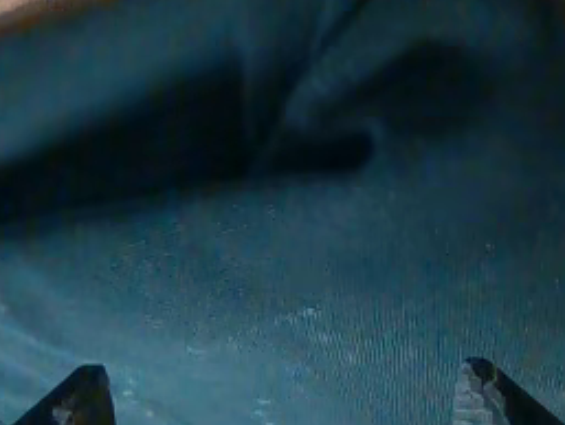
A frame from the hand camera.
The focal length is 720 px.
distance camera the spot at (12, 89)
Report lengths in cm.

Roughly 19.1 centimeters.

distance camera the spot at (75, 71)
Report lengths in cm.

Roughly 18.2 centimeters.

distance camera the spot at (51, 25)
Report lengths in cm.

Roughly 18.2 centimeters.

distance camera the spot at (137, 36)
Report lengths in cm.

Roughly 17.1 centimeters.

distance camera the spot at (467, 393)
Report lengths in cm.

Roughly 8.9 centimeters.

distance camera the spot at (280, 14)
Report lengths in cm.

Roughly 15.7 centimeters.

